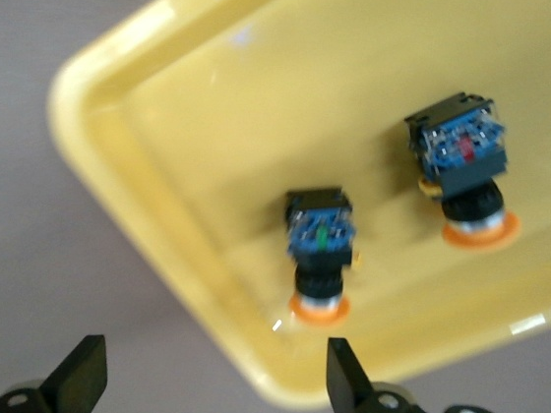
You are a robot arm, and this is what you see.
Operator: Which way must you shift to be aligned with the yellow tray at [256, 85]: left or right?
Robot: Right
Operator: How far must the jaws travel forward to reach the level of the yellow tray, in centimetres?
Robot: 5 centimetres
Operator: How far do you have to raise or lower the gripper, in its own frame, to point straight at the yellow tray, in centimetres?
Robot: Up: 12 centimetres
